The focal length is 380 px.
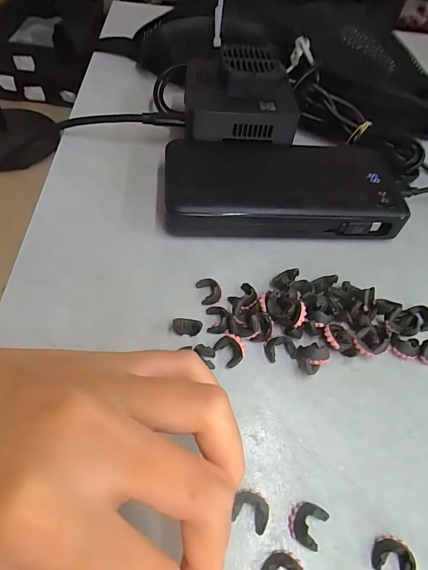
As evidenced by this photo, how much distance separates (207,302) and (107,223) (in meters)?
0.087

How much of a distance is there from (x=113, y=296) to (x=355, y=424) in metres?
0.142

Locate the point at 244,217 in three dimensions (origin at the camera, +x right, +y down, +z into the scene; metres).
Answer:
(0.019, -0.041, 0.230)

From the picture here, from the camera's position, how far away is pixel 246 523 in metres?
0.156

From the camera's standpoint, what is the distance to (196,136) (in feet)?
0.851

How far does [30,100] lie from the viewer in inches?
65.15

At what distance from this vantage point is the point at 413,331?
0.698ft

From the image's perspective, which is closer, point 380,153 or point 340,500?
point 340,500

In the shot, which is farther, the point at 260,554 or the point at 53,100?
the point at 53,100

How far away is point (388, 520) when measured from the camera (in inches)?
6.39

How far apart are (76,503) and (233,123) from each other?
0.772ft

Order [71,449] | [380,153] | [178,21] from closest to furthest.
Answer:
[71,449] → [380,153] → [178,21]

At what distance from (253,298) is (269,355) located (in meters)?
0.034

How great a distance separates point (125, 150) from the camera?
0.960 feet

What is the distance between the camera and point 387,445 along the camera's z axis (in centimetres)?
18.0

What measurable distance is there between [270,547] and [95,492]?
9.4 cm

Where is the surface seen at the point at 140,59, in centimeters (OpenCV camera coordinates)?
(-6.8, -20.9, 35.1)

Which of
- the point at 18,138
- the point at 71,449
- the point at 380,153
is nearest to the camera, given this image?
the point at 71,449

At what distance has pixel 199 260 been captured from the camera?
0.234 meters

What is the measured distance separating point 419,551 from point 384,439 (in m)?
0.044

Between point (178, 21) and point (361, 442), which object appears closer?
point (361, 442)

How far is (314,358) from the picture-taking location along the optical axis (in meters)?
0.193

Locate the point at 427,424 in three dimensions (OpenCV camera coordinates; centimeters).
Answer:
(10.6, 6.9, 18.7)
